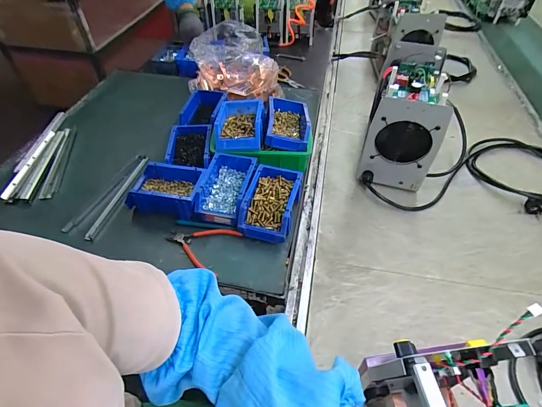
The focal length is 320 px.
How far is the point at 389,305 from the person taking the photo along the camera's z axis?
59.0cm

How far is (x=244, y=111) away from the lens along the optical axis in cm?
84.1

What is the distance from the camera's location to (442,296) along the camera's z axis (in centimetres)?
60.0

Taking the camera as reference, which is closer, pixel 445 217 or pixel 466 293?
pixel 466 293

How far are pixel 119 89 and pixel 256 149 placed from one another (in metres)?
0.71

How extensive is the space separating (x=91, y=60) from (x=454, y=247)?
2.14 meters

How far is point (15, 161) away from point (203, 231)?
555mm

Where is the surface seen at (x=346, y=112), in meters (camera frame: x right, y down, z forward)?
(0.249, -0.300, 1.051)

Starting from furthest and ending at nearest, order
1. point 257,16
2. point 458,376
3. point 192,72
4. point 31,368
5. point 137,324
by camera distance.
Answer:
point 257,16
point 192,72
point 458,376
point 137,324
point 31,368

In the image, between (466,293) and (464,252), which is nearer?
(466,293)

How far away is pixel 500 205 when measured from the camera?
755 millimetres

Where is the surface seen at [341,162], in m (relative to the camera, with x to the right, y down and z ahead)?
(0.191, -0.112, 0.866)

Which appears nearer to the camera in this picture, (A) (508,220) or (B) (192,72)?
(A) (508,220)

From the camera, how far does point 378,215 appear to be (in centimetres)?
74.1

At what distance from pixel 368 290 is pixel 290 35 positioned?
42.52 inches

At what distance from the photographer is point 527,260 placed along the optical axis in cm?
64.5

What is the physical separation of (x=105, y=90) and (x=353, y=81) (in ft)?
2.96

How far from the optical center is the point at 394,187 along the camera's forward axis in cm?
77.9

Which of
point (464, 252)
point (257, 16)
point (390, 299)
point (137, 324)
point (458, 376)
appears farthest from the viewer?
point (257, 16)

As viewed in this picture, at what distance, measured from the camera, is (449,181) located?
2.610 ft

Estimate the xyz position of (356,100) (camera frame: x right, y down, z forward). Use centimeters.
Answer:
(29.7, -35.9, 111.4)

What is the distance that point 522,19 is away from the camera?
148.3 cm

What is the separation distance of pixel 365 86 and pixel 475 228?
0.67 metres
